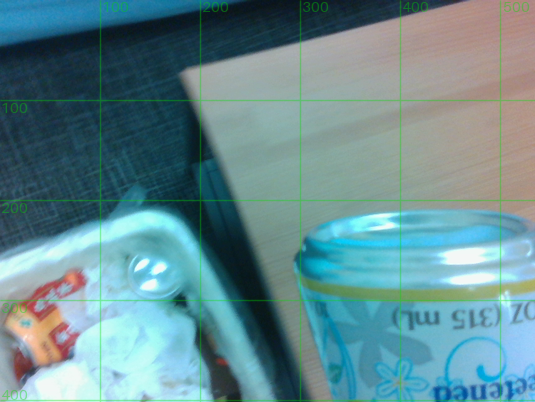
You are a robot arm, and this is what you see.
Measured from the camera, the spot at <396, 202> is 38.0 centimetres away.
